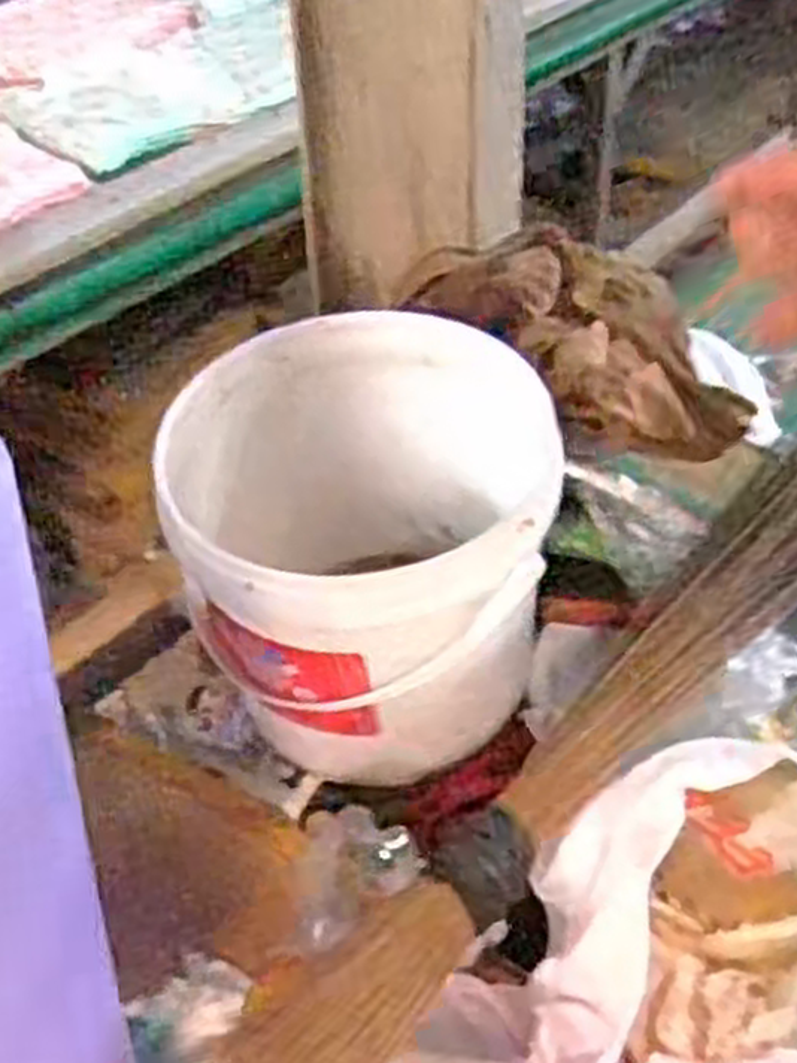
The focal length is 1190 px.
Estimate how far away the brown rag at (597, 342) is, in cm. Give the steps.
Edge pixels: (447, 247), (708, 461)
Real size ≈ 22.5 cm
Apparent size = √((708 - 447)² + (461 - 247)²) = 338 px
Distance = focal length × real size / apparent size = 1190 × 22.5 / 338 = 79.2 cm
